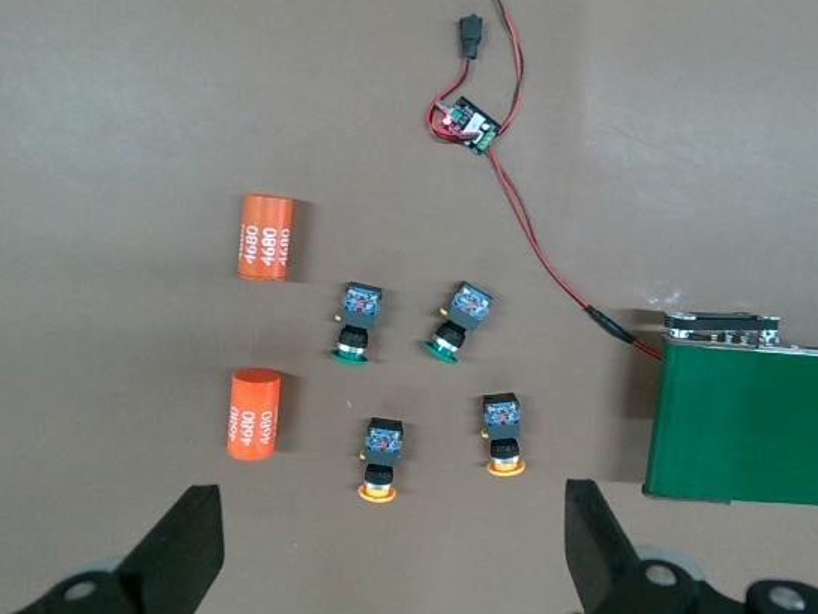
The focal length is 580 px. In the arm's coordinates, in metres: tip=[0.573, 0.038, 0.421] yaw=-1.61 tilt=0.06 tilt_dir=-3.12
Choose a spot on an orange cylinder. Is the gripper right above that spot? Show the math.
Orange cylinder: at (267, 215)
Where the gripper would land: (422, 272)
Gap right in the picture ≈ -0.142 m
Gap up in the picture ≈ 0.062 m
Picture right, in the arm's axes = (cos(yaw), sin(yaw)) = (cos(-1.61), sin(-1.61)) = (-0.039, -0.999)
Picture up, in the arm's axes = (-sin(yaw), cos(yaw)) = (0.999, -0.039)
Move = gap right × picture right + gap up × picture up = -0.142 × (-0.039, -0.999) + 0.062 × (0.999, -0.039) = (0.067, 0.139) m
Target = tip + move = (0.573, 0.038) + (0.067, 0.139) = (0.640, 0.177) m
Length of the move = √(0.067² + 0.139²) = 0.154 m
Lined up (within 0.02 m)? 0.154 ≥ 0.02, so no
